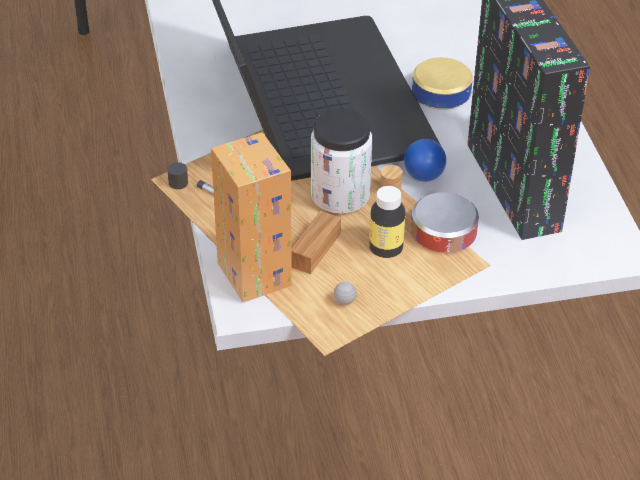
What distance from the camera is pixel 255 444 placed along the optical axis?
9.075ft

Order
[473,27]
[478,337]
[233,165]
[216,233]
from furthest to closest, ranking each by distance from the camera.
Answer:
[478,337]
[473,27]
[216,233]
[233,165]

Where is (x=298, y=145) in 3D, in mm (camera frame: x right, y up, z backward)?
(-29, 128, -1968)

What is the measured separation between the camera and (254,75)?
2.083m

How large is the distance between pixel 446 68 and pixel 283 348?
1.030m

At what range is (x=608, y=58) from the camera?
3.673 metres

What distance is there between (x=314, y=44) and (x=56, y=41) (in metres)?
1.721

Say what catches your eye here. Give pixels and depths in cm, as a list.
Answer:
- jar [341, 161]: 181.9 cm
- ball [425, 160]: 189.7 cm

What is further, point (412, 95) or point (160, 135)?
point (160, 135)

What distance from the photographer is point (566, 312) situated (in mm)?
3025

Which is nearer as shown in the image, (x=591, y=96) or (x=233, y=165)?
(x=233, y=165)

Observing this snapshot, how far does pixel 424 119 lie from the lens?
2012 mm

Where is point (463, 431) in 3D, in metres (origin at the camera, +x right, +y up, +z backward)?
(0.277, -0.369, -2.793)

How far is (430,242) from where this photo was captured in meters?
1.824

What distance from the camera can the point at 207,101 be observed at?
2.059m

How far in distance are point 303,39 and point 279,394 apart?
3.061 feet

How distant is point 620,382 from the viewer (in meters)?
2.886

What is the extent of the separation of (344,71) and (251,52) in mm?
143
